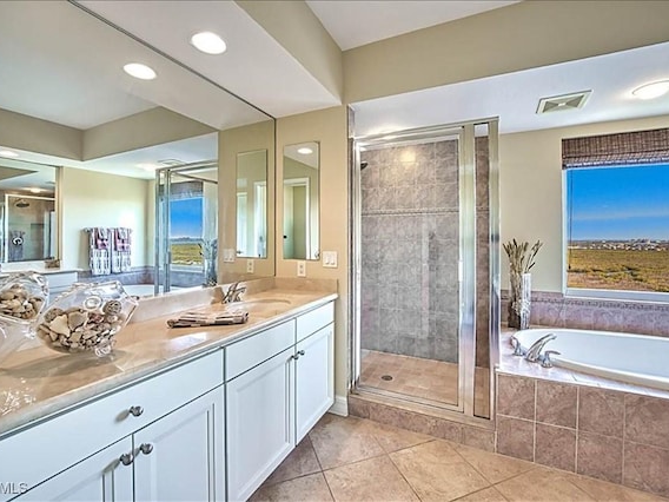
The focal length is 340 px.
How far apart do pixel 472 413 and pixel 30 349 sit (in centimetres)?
235

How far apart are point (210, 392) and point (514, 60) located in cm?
232

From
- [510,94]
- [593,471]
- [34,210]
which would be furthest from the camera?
[510,94]

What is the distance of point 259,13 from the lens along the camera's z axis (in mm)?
1497

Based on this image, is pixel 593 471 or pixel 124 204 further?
pixel 593 471

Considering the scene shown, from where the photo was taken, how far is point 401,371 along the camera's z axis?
10.0ft

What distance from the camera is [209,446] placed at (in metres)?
1.27

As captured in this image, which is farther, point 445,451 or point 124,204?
point 445,451

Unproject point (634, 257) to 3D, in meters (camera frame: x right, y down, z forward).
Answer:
(2.55, 0.06, 2.98)

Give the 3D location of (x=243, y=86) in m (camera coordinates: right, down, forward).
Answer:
(-0.57, -1.01, 2.08)

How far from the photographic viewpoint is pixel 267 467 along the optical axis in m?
1.62

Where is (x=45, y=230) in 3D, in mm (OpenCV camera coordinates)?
(-1139, -81, 1296)

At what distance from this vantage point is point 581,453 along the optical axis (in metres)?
1.91

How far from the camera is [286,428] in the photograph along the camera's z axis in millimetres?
1781

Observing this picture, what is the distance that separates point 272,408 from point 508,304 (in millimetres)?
2370

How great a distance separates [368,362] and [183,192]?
2.20 m

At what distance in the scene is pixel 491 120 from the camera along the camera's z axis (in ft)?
7.49

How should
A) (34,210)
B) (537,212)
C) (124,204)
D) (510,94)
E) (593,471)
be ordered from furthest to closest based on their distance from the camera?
(537,212), (510,94), (593,471), (124,204), (34,210)

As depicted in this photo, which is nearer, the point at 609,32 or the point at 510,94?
the point at 609,32

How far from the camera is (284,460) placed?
1.88 metres

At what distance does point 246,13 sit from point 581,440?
2.71 m

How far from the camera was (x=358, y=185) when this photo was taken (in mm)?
2553

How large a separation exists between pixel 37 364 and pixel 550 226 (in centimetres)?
360
